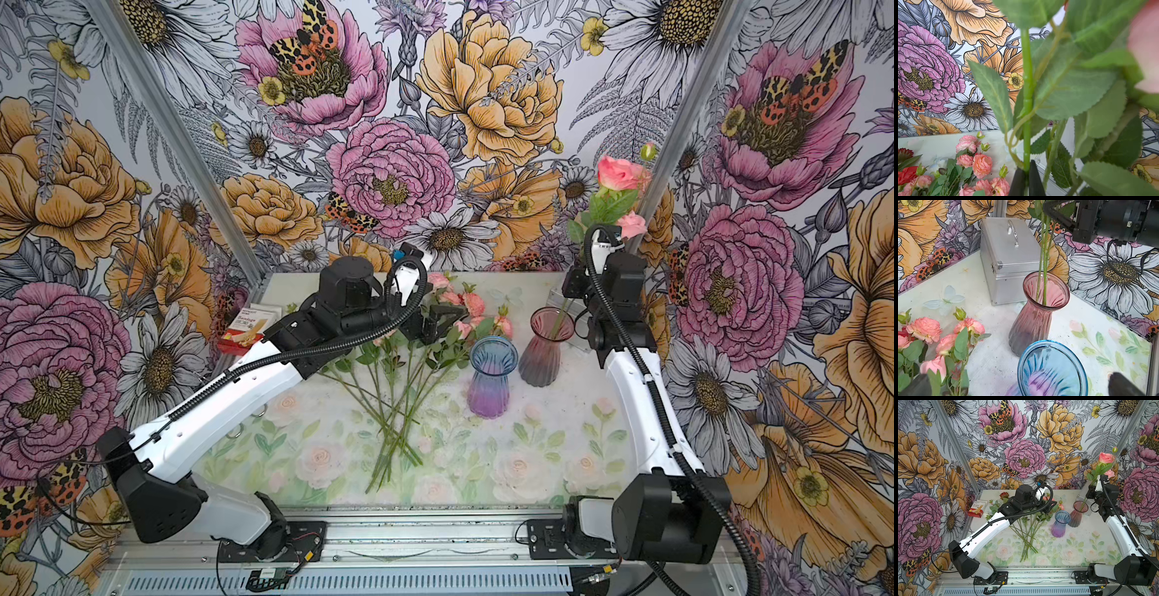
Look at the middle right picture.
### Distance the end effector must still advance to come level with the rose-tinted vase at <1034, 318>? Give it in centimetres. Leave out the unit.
26.1

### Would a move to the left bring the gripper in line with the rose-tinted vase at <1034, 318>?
No

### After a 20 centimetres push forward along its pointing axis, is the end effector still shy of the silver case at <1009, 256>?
Yes

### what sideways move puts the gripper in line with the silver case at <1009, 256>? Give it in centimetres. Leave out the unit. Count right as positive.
-3.5

